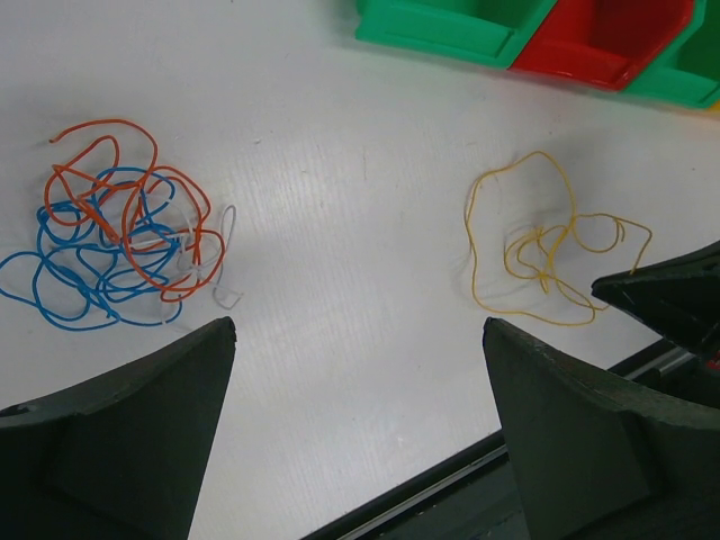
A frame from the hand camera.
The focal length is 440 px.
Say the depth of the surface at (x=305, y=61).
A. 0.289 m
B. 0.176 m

A. 0.289 m

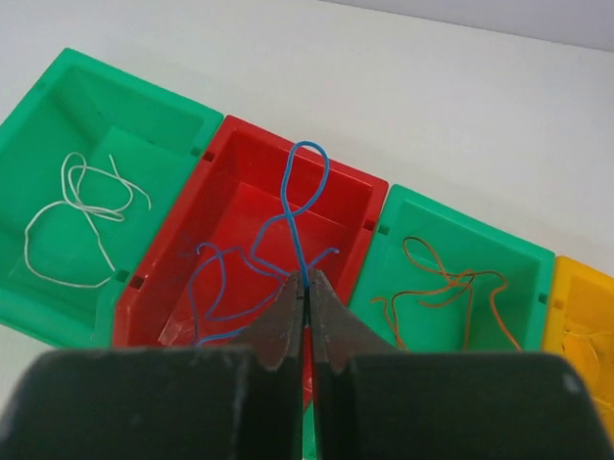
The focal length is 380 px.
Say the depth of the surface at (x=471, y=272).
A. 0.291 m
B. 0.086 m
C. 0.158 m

A. 0.291 m

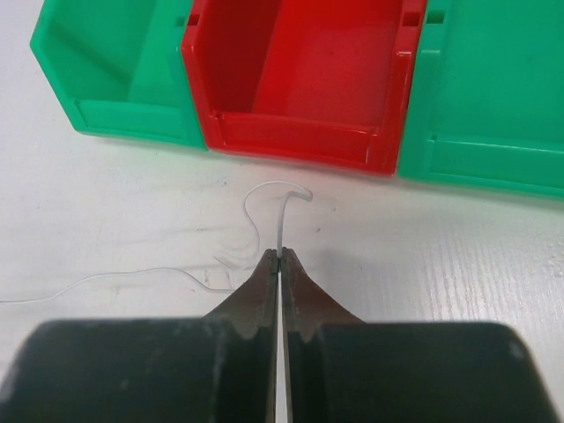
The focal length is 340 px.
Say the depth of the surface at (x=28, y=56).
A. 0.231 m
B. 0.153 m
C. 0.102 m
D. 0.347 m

D. 0.347 m

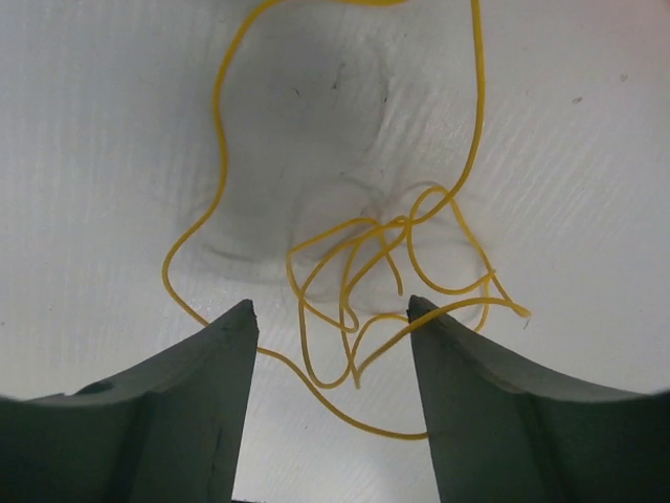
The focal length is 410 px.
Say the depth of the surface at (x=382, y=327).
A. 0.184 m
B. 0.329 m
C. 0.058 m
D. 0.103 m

A. 0.184 m

